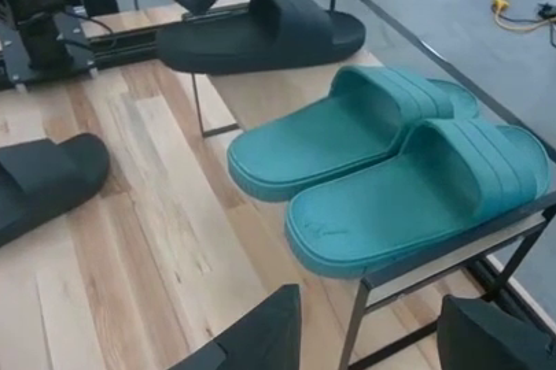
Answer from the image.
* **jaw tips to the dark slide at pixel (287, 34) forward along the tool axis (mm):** 436
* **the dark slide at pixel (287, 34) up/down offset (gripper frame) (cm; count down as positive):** -7.8
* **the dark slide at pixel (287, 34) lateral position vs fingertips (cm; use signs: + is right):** -5.5
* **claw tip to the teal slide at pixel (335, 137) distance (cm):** 31.6
